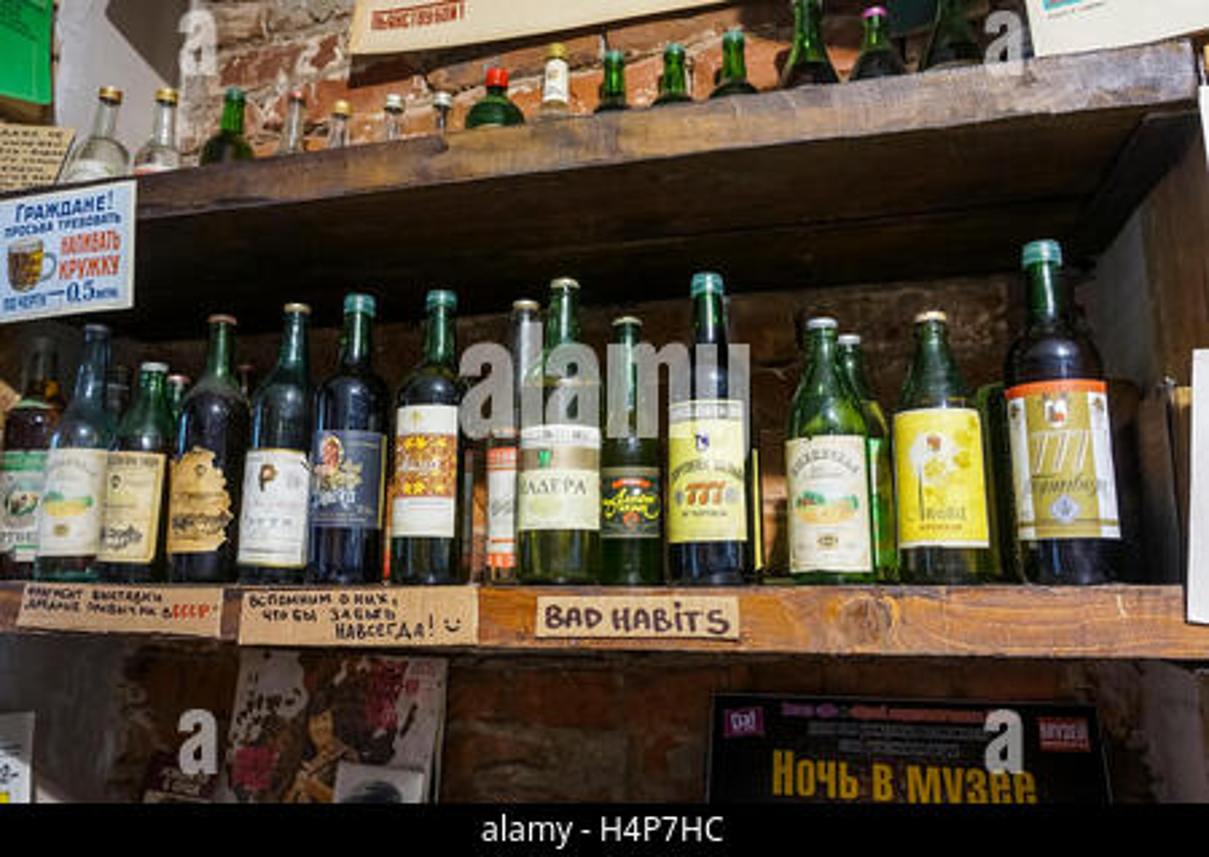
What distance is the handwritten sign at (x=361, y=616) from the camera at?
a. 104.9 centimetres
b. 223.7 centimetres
a
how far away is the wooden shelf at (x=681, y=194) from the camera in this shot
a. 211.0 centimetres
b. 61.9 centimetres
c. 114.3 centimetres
c
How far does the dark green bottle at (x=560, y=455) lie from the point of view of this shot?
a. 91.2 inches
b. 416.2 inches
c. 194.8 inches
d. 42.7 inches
d
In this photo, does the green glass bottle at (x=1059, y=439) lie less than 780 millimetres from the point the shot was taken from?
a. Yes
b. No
b
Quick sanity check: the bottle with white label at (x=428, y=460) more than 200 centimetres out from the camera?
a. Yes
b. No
b
